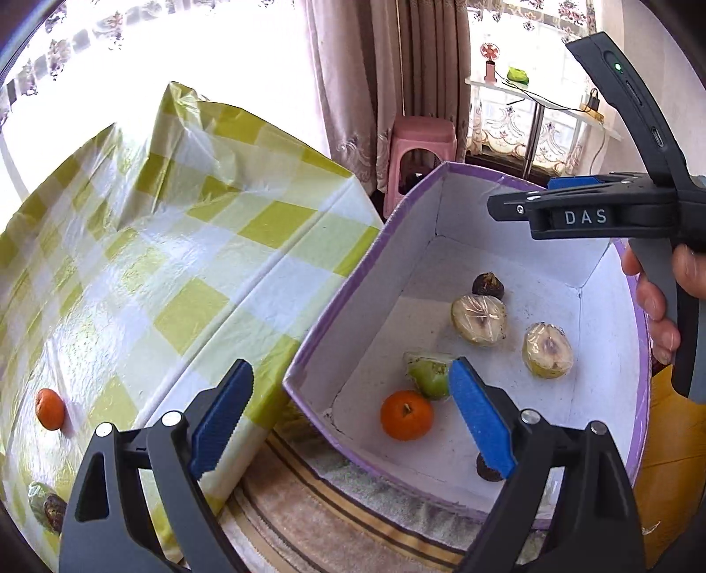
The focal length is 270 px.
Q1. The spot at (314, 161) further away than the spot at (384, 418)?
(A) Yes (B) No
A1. (A)

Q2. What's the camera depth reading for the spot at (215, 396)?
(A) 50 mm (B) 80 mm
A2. (B)

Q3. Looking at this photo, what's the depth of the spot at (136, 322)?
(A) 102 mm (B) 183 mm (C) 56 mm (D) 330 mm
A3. (B)

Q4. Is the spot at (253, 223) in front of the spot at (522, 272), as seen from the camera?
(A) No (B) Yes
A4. (B)

